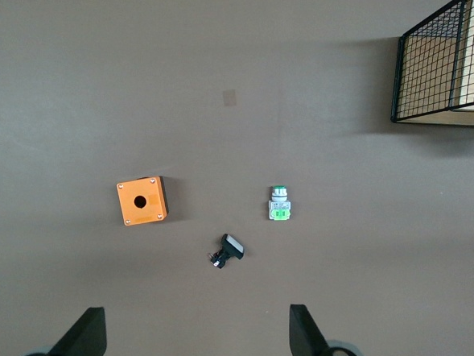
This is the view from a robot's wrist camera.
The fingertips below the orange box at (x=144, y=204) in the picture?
Yes
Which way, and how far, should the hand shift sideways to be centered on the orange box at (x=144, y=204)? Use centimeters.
Left 12.2 cm
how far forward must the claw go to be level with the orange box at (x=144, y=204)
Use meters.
Approx. 0.390 m
